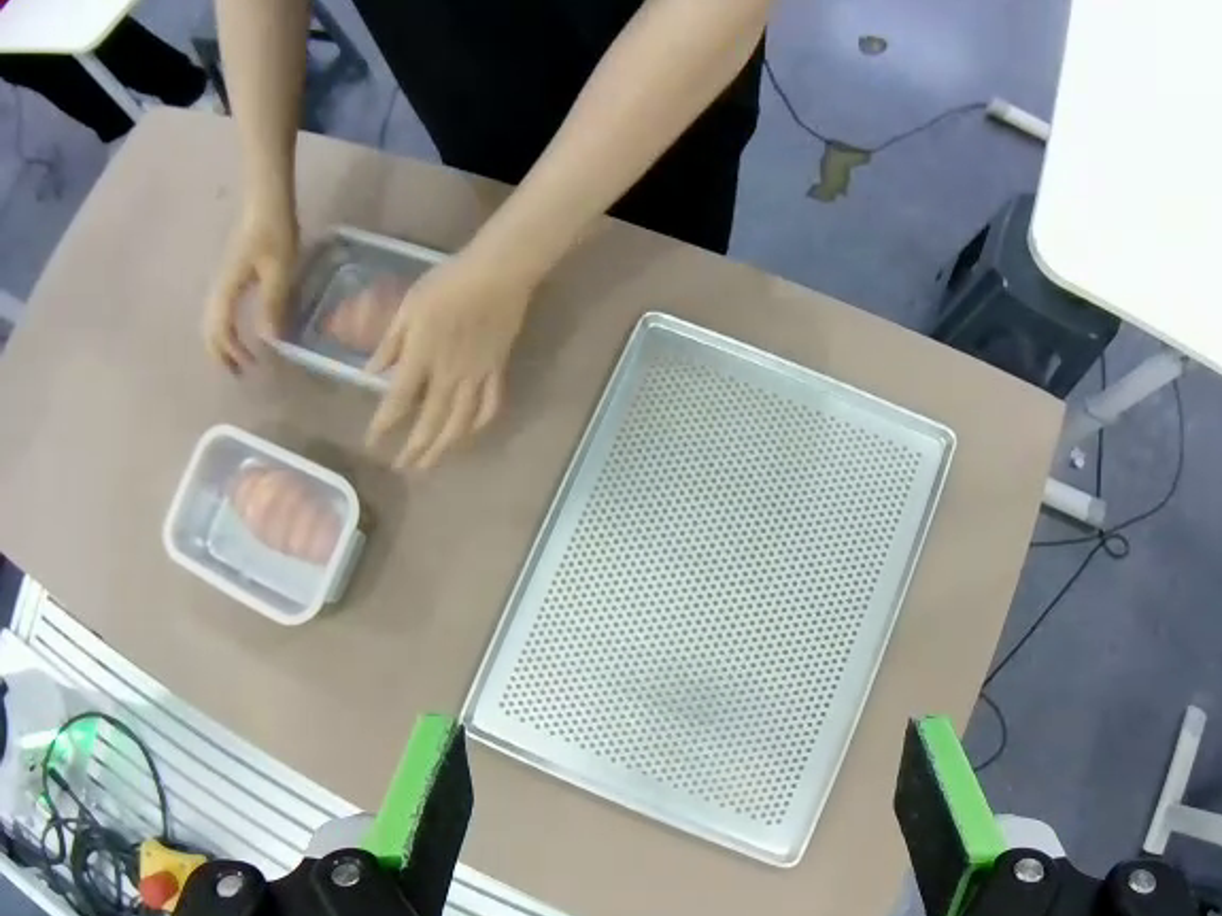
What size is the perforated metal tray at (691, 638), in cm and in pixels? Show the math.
Real size: about 40.7 cm
Edges: (624, 803), (803, 369)
Size in pixels = sqrt((803 - 624)^2 + (803 - 369)^2) = 469 px
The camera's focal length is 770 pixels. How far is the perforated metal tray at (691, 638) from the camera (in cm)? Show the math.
Distance = focal length * real size / size in pixels = 770 * 40.7 / 469 = 66.8 cm
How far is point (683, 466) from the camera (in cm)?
66.3
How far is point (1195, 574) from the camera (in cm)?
153.3
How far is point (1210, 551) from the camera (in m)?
1.543
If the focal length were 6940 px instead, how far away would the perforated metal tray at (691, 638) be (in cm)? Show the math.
Distance = focal length * real size / size in pixels = 6940 * 40.7 / 469 = 602.3 cm
